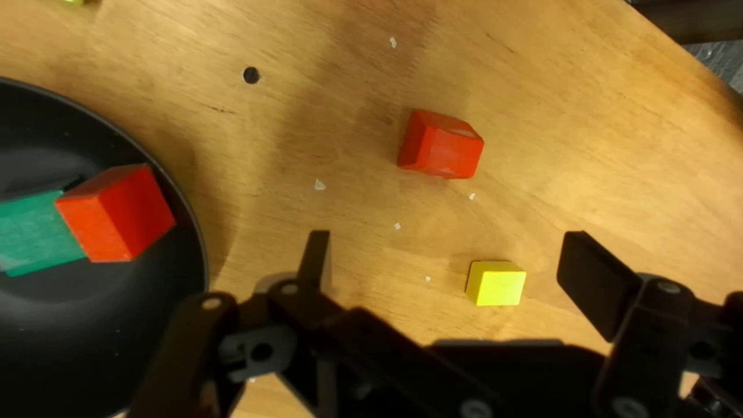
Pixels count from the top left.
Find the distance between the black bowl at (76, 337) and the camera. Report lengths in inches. Roughly 9.7 inches
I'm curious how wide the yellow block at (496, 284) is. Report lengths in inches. Roughly 1.7 inches
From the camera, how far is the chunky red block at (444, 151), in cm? Roughly 25.4 centimeters
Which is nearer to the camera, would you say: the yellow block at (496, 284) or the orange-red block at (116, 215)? The orange-red block
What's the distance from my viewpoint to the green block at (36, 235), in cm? Roughly 21.0 centimeters
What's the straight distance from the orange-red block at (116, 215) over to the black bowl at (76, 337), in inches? Roughly 3.7 inches
